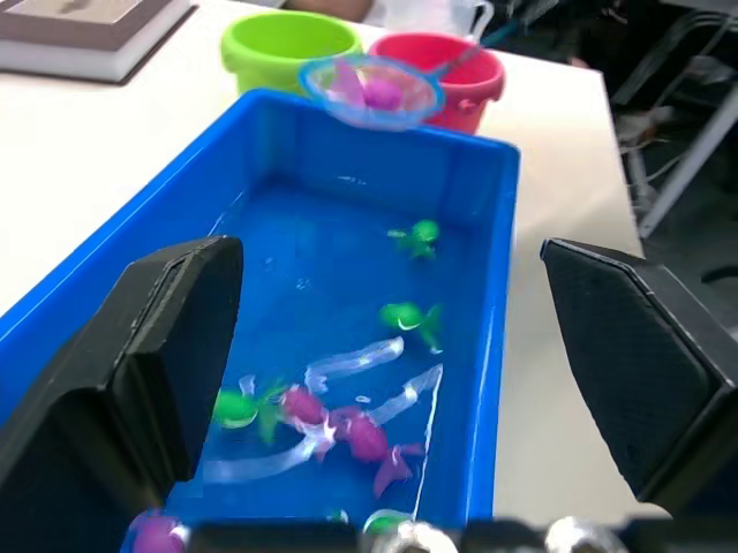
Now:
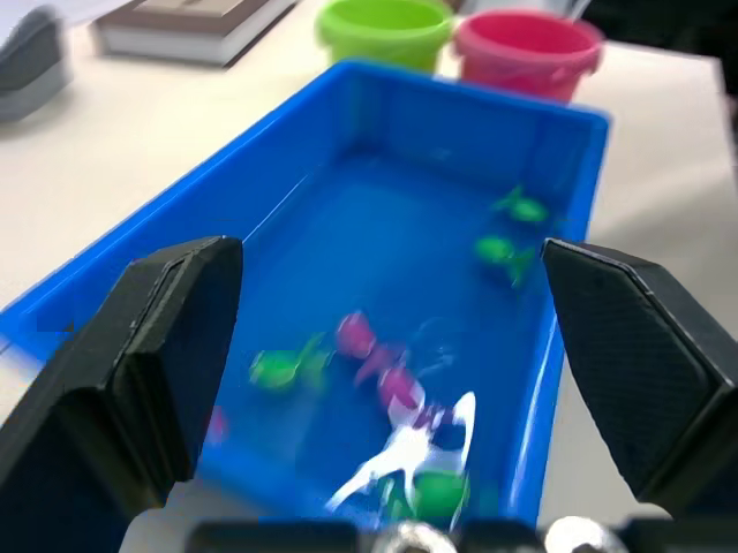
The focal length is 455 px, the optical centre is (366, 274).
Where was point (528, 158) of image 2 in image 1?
[444, 188]
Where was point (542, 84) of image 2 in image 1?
[451, 112]
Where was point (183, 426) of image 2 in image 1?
on the gripper
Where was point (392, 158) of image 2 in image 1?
[309, 189]
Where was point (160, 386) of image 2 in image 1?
on the gripper
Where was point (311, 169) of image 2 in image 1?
[224, 208]
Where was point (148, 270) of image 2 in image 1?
on the gripper
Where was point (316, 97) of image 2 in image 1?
[224, 133]
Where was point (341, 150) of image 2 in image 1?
[255, 183]
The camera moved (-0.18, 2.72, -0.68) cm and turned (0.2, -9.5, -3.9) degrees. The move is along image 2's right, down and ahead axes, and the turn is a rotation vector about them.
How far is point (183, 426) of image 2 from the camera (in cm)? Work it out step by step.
In image 1: it moves with the camera, so can't triangulate
Estimated depth ~ 6.6 cm
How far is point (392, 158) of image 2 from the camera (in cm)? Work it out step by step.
In image 1: (309, 189)
Lens distortion: small
Without the rotation = (309, 189) rotated by (-0.2, 9.5, 3.9) degrees = (391, 190)
Shift in y = 190 - 158 = 32 px
Pixels from centre = 190 - 274 = -84 px
Depth = (focal length * move down - pixels from centre * move ahead) / shift = (455 * 2.72 - (-84) * (-0.68)) / 32 = (1237.6 - 57.12) / 32 = 1180.48 / 32 = 36.9 cm
